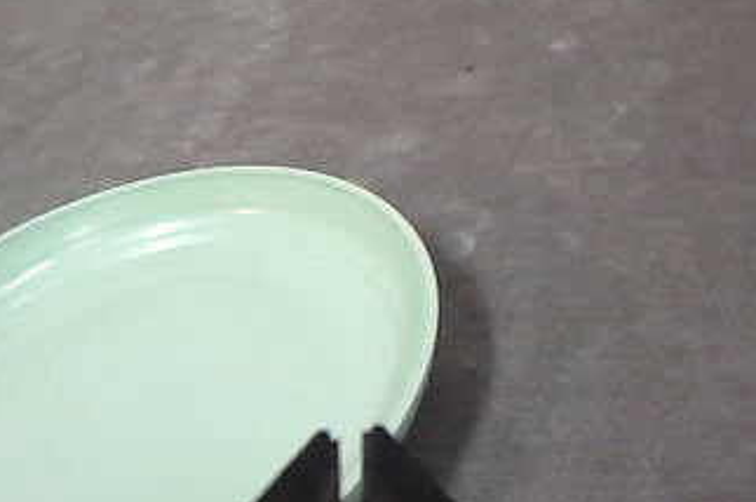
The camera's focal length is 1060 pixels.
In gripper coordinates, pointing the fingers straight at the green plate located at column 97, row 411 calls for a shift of 0.078 m to the left and 0.106 m down.
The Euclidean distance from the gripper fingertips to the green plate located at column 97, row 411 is 0.225 m.
